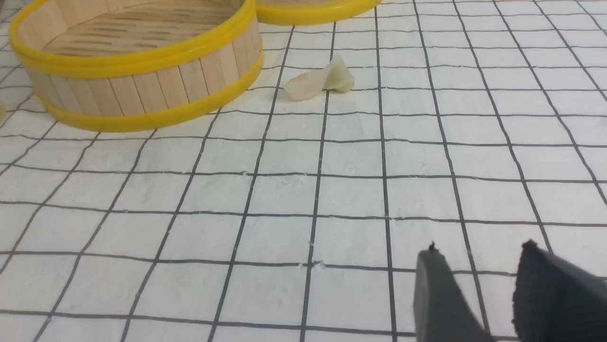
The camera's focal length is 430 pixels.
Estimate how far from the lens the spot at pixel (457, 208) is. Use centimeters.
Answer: That's 28.5 centimeters.
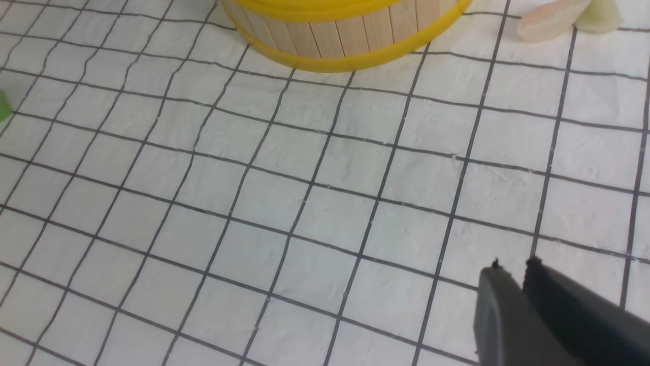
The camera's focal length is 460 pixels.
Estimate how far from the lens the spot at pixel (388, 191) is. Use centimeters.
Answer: That's 29.9 centimeters.
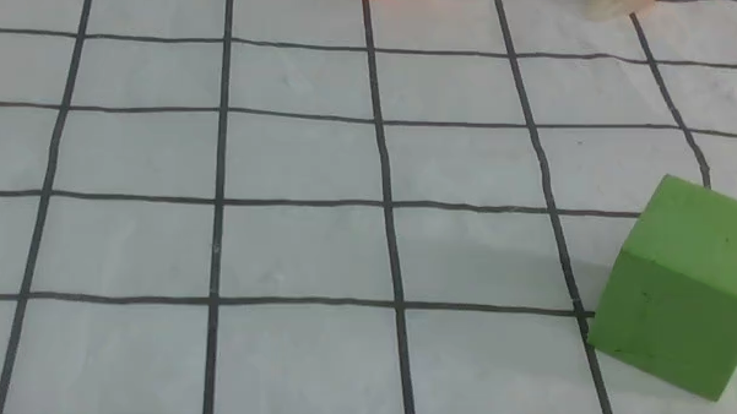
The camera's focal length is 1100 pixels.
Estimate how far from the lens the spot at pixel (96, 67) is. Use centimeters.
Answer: That's 35.5 centimeters.
